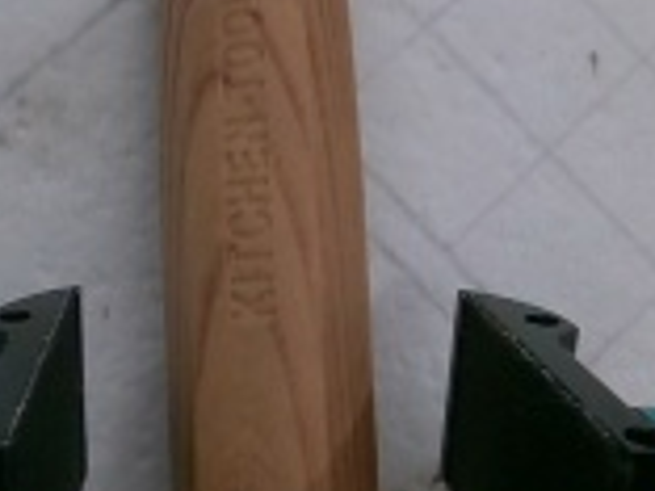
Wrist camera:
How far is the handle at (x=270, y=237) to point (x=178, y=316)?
15 millimetres.

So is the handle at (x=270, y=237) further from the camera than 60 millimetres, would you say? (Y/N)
Y.

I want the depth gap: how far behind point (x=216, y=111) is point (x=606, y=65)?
29 millimetres.

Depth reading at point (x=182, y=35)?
107 millimetres.

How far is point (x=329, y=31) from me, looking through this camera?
109 millimetres.

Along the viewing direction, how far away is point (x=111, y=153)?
114 millimetres.

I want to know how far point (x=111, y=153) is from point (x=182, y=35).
18 millimetres.

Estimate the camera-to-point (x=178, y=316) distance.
102 millimetres.

